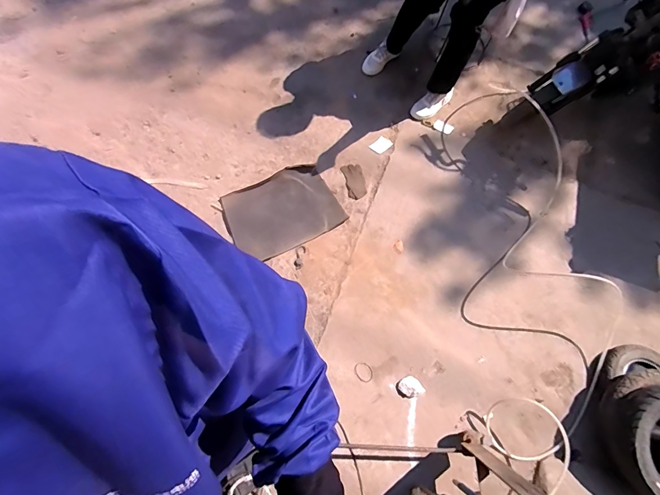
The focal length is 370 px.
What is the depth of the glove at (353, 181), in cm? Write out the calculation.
Opposite edges: (349, 164), (360, 198)
Real size ≈ 17.1 cm
Size in the image = √((360 − 349)² + (198 − 164)²) = 36 px
Distance = focal length × real size / size in the image = 370 × 17.1 / 36 = 175.8 cm
